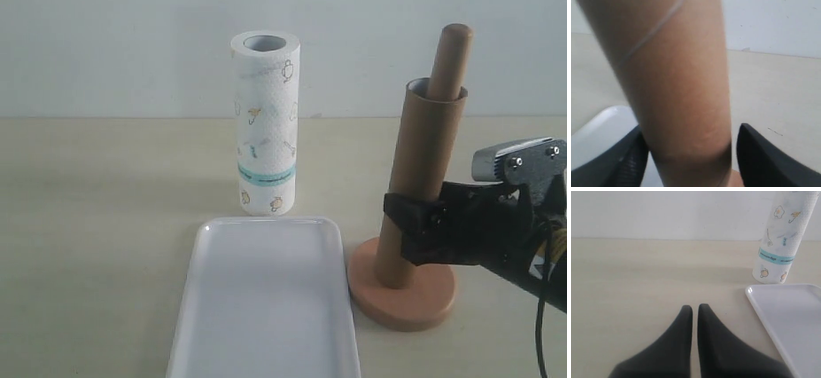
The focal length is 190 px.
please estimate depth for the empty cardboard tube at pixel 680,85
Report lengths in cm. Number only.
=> 7.1
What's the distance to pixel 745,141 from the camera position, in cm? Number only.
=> 10.3
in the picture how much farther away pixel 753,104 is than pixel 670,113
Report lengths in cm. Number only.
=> 26.0
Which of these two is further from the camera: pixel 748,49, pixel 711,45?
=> pixel 748,49
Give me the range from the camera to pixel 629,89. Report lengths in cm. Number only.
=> 7.5
